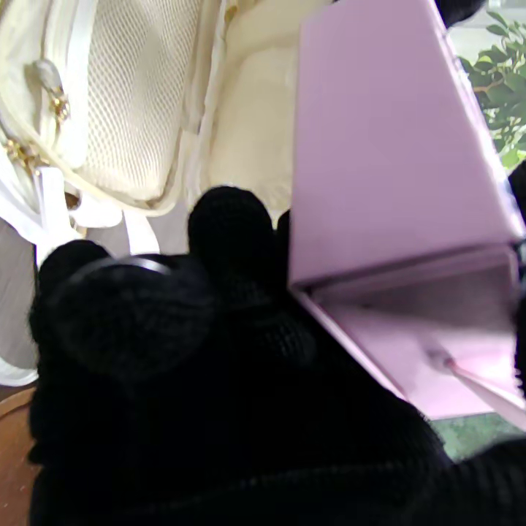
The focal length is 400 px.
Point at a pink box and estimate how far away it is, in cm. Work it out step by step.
Pixel: (410, 229)
Edge pixels: (292, 215), (518, 212)
Size in the image = √((518 − 292)² + (215 − 212)²) = 226 px
Physical size ≈ 3.8 cm
Distance from the camera = focal length × physical size / size in the image = 400 × 3.8 / 226 = 6.7 cm
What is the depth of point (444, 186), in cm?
6.9
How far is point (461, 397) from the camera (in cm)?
9.7
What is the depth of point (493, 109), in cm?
72.7
